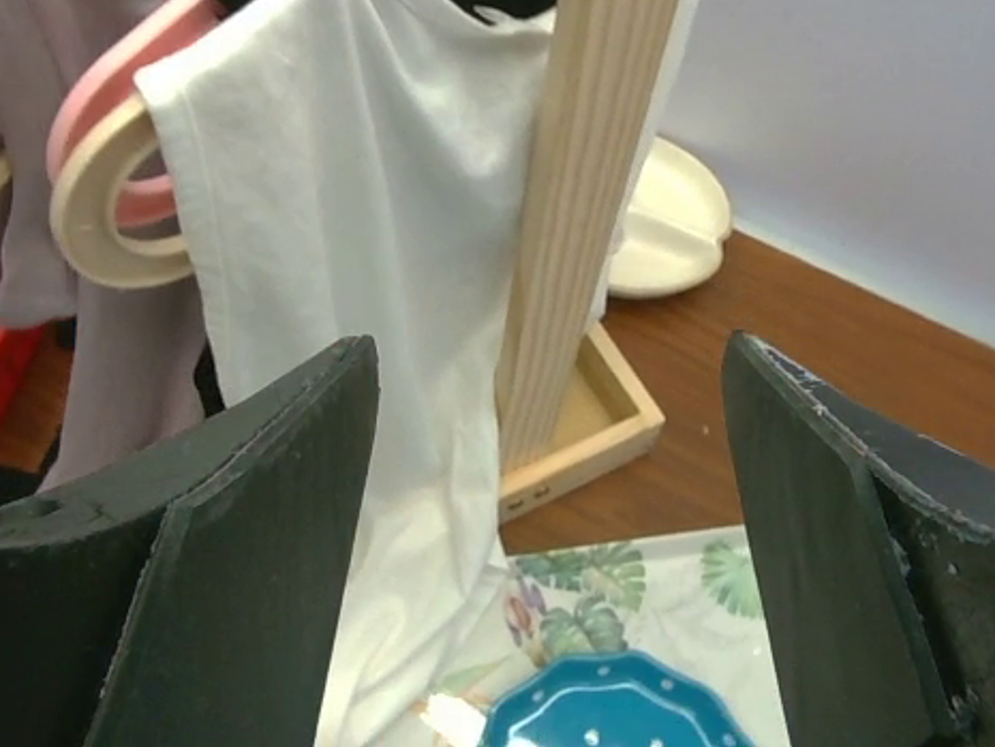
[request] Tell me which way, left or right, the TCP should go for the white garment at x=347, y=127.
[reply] Left.
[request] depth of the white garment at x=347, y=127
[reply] Approximately 279 millimetres.
